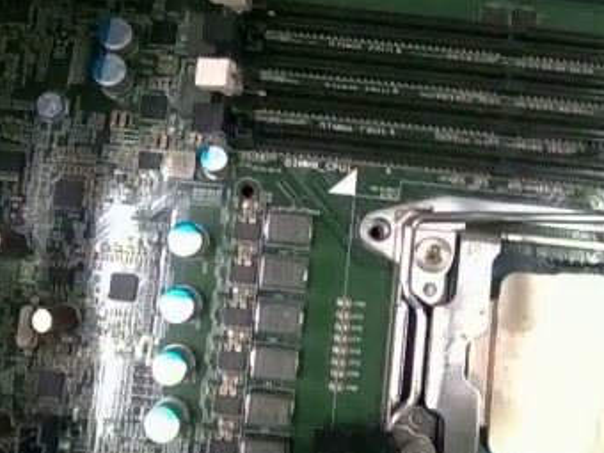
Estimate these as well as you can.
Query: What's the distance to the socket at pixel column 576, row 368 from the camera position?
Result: ~161mm.
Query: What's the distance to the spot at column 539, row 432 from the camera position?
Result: ~160mm.
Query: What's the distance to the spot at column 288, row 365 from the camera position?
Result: ~162mm.
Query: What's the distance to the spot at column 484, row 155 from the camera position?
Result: ~170mm.
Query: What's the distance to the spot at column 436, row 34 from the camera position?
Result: ~172mm.
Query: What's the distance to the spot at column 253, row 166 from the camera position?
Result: ~172mm.
